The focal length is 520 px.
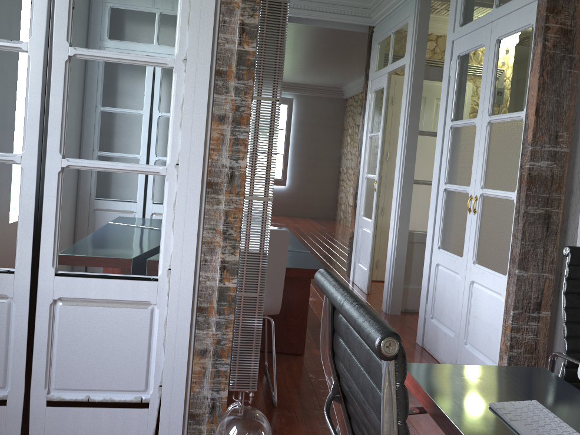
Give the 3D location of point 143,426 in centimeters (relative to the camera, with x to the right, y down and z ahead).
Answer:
(-60, 86, 219)

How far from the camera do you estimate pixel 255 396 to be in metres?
2.80

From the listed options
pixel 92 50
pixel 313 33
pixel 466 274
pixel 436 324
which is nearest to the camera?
pixel 92 50

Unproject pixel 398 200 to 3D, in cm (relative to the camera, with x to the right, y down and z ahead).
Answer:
(94, -15, 449)

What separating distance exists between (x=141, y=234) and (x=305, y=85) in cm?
996

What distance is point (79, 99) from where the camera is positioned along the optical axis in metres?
2.02

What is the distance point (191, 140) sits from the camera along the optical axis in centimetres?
207

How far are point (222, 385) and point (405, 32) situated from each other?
3610 mm

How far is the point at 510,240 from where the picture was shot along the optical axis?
9.16 feet

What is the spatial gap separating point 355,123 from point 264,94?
8997mm

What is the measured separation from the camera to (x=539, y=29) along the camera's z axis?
214cm

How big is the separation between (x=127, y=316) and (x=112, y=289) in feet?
0.42

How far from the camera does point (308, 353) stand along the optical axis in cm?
348

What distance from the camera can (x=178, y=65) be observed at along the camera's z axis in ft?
6.69

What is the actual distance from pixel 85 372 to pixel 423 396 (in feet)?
4.78

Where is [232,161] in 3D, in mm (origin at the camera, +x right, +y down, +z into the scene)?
(-230, -225, 2092)

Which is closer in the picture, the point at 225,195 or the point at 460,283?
the point at 225,195

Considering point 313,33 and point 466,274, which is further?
point 313,33

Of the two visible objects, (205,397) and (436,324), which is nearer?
(205,397)

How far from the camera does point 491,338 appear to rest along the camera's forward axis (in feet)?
9.59

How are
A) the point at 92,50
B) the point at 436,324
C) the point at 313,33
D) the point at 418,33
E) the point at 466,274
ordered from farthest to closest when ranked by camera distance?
the point at 313,33 → the point at 418,33 → the point at 436,324 → the point at 466,274 → the point at 92,50

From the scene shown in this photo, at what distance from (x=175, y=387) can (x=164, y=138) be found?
1.02 m

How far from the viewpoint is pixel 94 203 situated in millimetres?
2075
